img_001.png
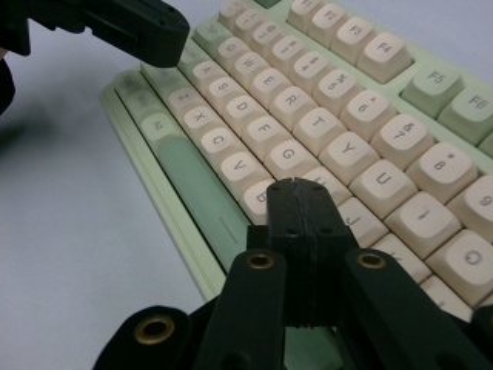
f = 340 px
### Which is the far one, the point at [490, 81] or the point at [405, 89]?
The point at [490, 81]

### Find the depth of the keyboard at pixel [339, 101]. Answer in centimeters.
14.2 centimeters

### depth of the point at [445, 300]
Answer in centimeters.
9.5 centimeters

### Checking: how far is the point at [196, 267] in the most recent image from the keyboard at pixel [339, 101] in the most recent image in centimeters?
9.1 centimeters

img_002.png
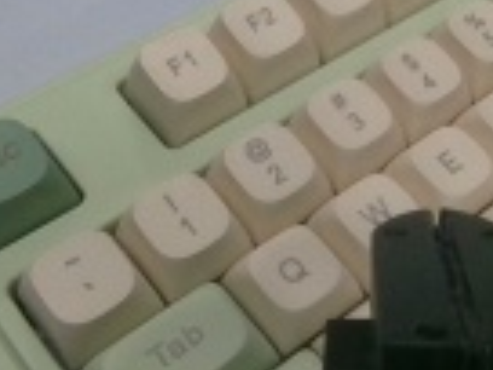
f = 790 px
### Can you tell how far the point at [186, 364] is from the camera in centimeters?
12.3 centimeters

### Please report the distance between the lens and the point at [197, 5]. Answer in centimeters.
22.1 centimeters

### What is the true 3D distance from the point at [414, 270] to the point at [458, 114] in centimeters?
8.3 centimeters

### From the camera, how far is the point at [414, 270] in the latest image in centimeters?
8.2 centimeters

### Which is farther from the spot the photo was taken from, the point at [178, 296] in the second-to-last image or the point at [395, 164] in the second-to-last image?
The point at [178, 296] in the second-to-last image

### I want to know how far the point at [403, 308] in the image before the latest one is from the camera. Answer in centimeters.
5.2 centimeters

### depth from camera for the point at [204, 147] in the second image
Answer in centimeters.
15.4 centimeters

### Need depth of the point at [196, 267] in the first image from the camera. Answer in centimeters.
12.9 centimeters

